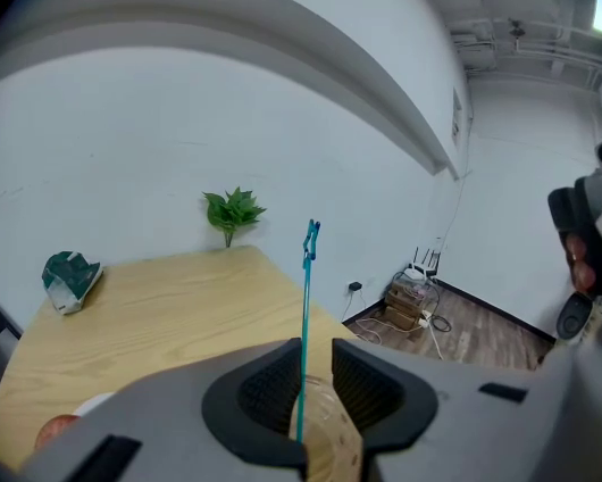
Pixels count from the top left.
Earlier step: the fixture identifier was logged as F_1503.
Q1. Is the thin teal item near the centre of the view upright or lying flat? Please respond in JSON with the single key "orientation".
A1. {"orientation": "upright"}

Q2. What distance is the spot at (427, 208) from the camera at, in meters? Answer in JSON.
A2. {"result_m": 1.565}

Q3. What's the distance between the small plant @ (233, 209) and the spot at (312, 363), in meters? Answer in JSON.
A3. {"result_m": 0.446}

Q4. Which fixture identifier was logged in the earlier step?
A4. F_1503

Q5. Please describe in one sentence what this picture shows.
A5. A wide-angle view from a gripper shows a light wooden table with a leafy green plant and a crumpled green and white item on it, in a white-walled room with boxes and cables on the floor in the background.

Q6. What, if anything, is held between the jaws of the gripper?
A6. A thin teal stick-like item

